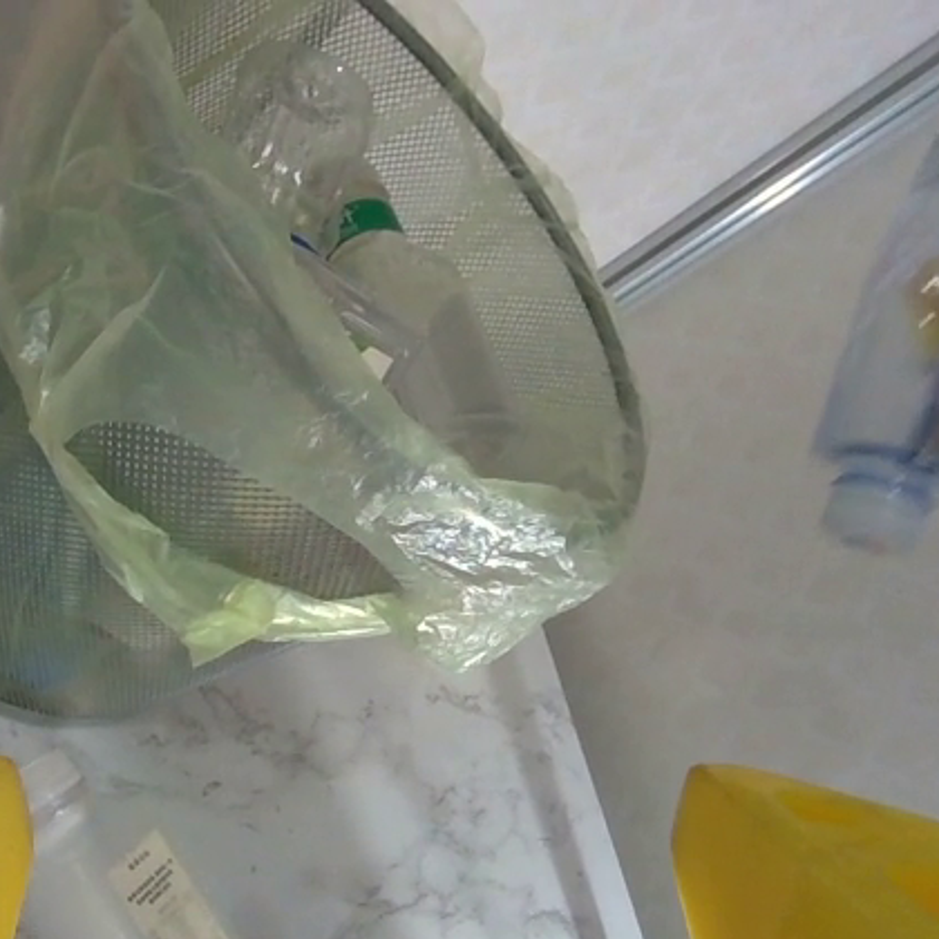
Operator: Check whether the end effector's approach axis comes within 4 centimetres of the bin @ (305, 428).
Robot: Yep.
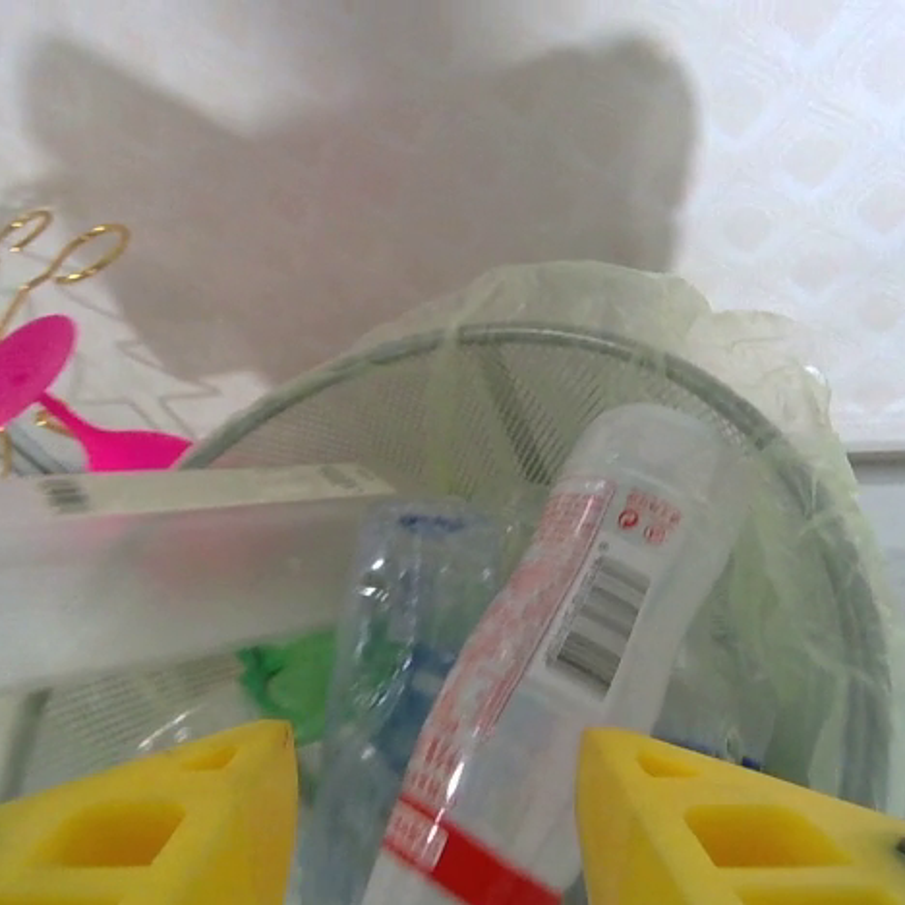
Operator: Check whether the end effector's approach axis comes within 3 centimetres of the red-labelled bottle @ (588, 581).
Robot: Nope.
